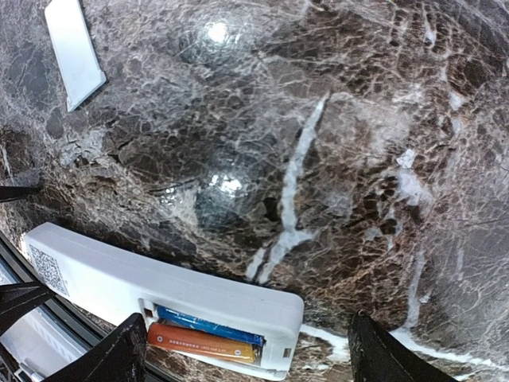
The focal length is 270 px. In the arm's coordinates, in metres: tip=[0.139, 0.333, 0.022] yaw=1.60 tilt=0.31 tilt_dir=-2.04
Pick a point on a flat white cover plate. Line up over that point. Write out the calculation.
Flat white cover plate: at (73, 48)
Going straight down, the gripper lands at: (248, 329)
Offset right in the picture ≈ -0.085 m
Offset up in the picture ≈ 0.112 m
Picture right, in the arm's axes = (cos(yaw), sin(yaw)) = (cos(1.60), sin(1.60)) = (-0.029, 1.000)
Picture up, in the arm's axes = (-sin(yaw), cos(yaw)) = (-1.000, -0.029)
Move = offset right · picture right + offset up · picture up = -0.085 · (-0.029, 1.000) + 0.112 · (-1.000, -0.029) = (-0.110, -0.088) m
New position = tip + move = (0.139, 0.333) + (-0.110, -0.088) = (0.029, 0.245) m
Length of the move = √((-0.110)² + (-0.088)²) = 0.141 m
Lined up before moving (within 0.02 m)? 0.141 ≥ 0.02, so no
